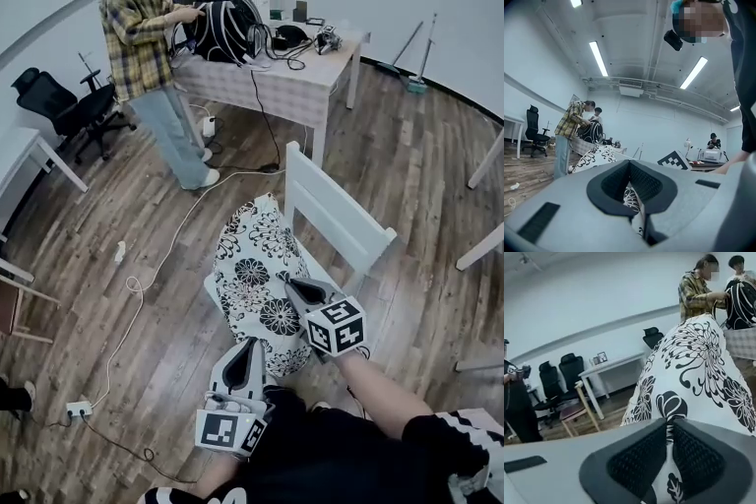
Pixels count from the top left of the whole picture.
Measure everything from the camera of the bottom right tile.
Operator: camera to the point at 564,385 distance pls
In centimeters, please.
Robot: 281.9 centimeters
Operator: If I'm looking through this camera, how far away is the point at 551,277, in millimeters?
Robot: 2322 millimeters
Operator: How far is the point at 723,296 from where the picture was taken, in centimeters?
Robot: 75.6 centimeters
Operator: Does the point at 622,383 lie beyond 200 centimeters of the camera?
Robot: Yes
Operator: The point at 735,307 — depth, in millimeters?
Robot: 701 millimeters
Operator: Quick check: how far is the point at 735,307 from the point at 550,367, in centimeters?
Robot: 310.1 centimeters
